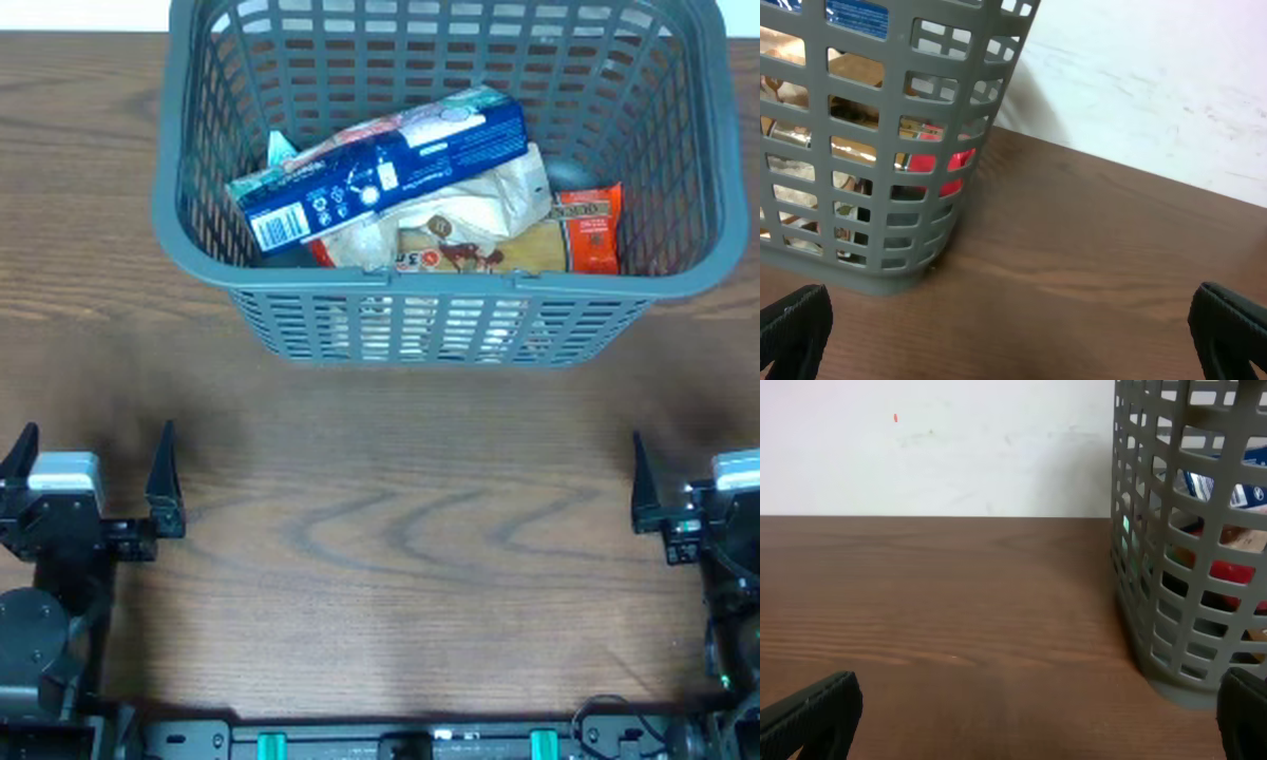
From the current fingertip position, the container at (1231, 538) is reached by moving 12.4 centimeters right, 0.1 centimeters up and 11.8 centimeters forward.
